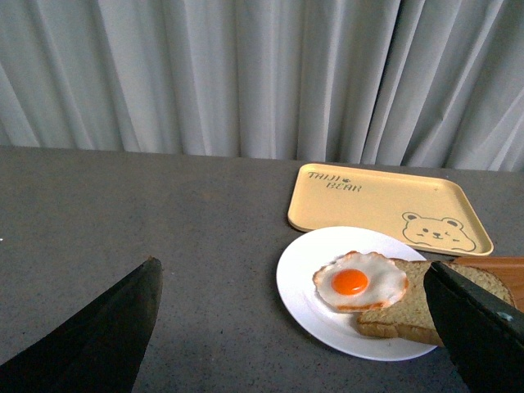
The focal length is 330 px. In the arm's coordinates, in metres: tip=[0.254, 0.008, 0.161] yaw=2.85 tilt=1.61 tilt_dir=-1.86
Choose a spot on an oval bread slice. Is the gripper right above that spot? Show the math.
Oval bread slice: at (413, 308)
Going straight down, the gripper lands: below the image
Offset right in the image ≈ 0.156 m
Offset up in the image ≈ 0.167 m
Image right, in the arm's axes = (cos(yaw), sin(yaw)) = (cos(2.85), sin(2.85)) = (-0.958, 0.287)
Image up, in the arm's axes = (-sin(yaw), cos(yaw)) = (-0.287, -0.958)
Move = offset right · image right + offset up · image up = 0.156 · (-0.958, 0.287) + 0.167 · (-0.287, -0.958) = (-0.197, -0.115) m
Goal = tip + move = (0.254, 0.008) + (-0.197, -0.115) = (0.057, -0.107) m
Length of the move = √((-0.197)² + (-0.115)²) = 0.228 m
Lined up (within 0.02 m)? 0.228 ≥ 0.02, so no
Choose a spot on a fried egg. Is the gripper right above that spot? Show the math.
Fried egg: at (359, 282)
Going straight down, the gripper lands: below the image
Offset right in the image ≈ 0.113 m
Offset up in the image ≈ 0.218 m
Image right, in the arm's axes = (cos(yaw), sin(yaw)) = (cos(2.85), sin(2.85)) = (-0.958, 0.287)
Image up, in the arm's axes = (-sin(yaw), cos(yaw)) = (-0.287, -0.958)
Move = offset right · image right + offset up · image up = 0.113 · (-0.958, 0.287) + 0.218 · (-0.287, -0.958) = (-0.171, -0.176) m
Goal = tip + move = (0.254, 0.008) + (-0.171, -0.176) = (0.083, -0.168) m
Length of the move = √((-0.171)² + (-0.176)²) = 0.245 m
Lined up (within 0.02 m)? 0.245 ≥ 0.02, so no
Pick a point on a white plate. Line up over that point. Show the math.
White plate: at (307, 291)
Going straight down, the gripper lands: below the image
Offset right in the image ≈ 0.054 m
Offset up in the image ≈ 0.222 m
Image right, in the arm's axes = (cos(yaw), sin(yaw)) = (cos(2.85), sin(2.85)) = (-0.958, 0.287)
Image up, in the arm's axes = (-sin(yaw), cos(yaw)) = (-0.287, -0.958)
Move = offset right · image right + offset up · image up = 0.054 · (-0.958, 0.287) + 0.222 · (-0.287, -0.958) = (-0.115, -0.197) m
Goal = tip + move = (0.254, 0.008) + (-0.115, -0.197) = (0.139, -0.189) m
Length of the move = √((-0.115)² + (-0.197)²) = 0.228 m
Lined up to begin with (within 0.02 m)? 0.228 ≥ 0.02, so no
